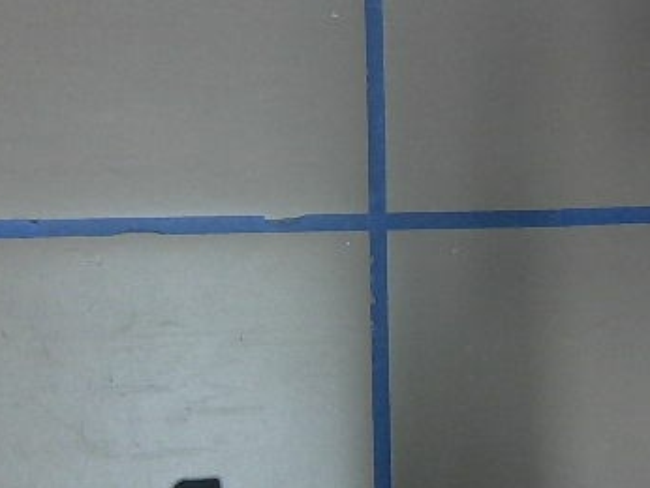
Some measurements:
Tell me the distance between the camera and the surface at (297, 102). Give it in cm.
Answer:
I'd say 49.5 centimetres.
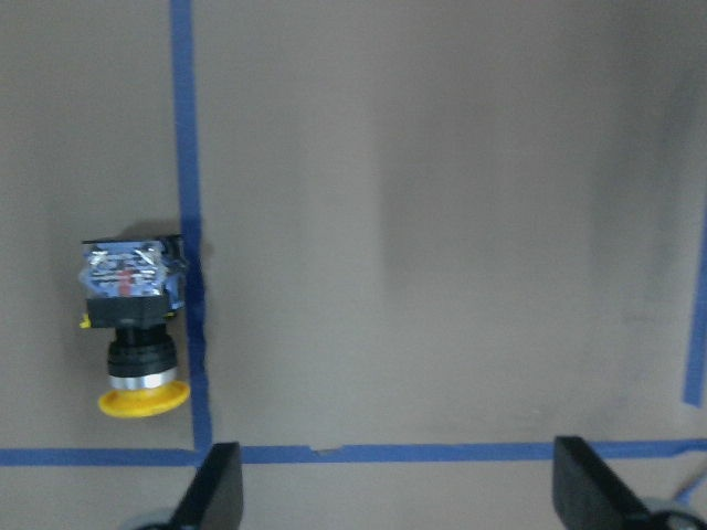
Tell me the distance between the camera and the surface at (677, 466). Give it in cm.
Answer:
I'd say 25.9 centimetres.
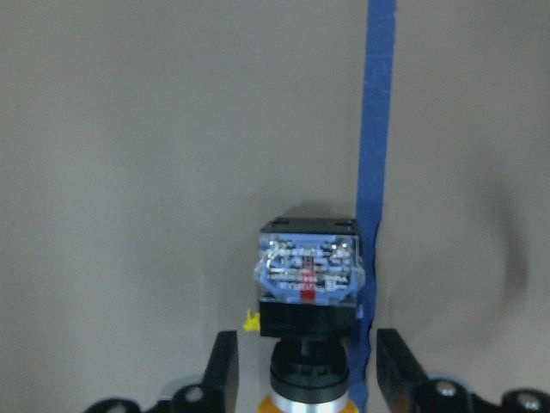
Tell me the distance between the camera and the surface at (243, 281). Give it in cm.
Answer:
I'd say 16.9 centimetres.
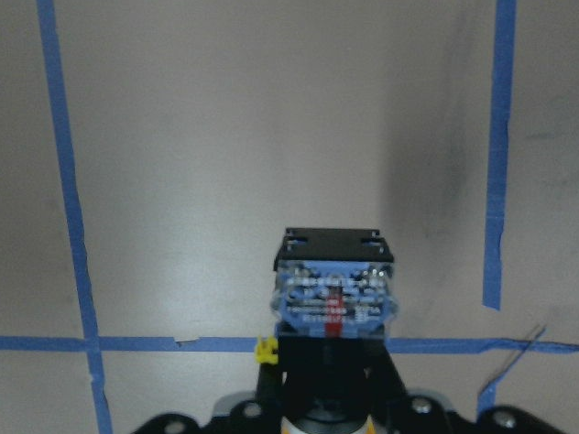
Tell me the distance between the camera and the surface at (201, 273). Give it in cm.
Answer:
I'd say 25.6 centimetres.
